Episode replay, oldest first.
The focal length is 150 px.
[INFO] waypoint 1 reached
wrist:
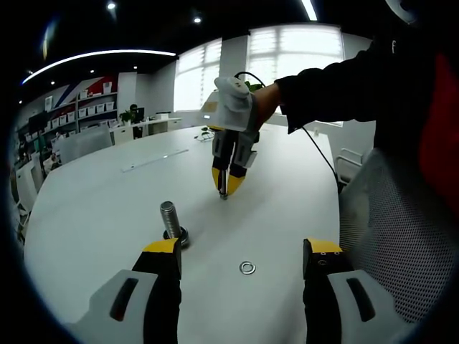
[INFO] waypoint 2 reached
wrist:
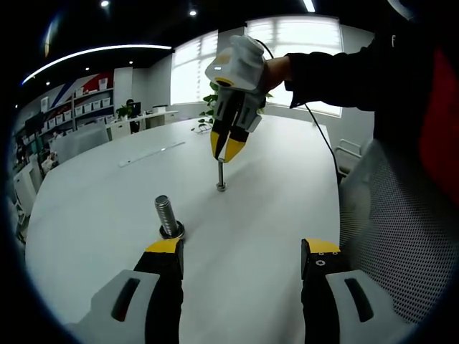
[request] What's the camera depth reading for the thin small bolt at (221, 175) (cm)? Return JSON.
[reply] {"estimate_cm": 28.7}
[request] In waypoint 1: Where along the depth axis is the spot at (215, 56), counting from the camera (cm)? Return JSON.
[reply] {"estimate_cm": 293.1}
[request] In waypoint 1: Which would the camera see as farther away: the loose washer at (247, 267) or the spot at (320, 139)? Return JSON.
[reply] {"estimate": "spot at (320, 139)"}
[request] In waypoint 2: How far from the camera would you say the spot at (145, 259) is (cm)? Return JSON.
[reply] {"estimate_cm": 7.2}
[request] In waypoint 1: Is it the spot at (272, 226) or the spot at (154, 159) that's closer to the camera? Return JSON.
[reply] {"estimate": "spot at (272, 226)"}
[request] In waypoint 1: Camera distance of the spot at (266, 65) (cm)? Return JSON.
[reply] {"estimate_cm": 234.3}
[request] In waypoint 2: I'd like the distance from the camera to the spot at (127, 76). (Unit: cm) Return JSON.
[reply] {"estimate_cm": 354.0}
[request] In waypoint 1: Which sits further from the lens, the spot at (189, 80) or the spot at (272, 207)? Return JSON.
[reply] {"estimate": "spot at (189, 80)"}
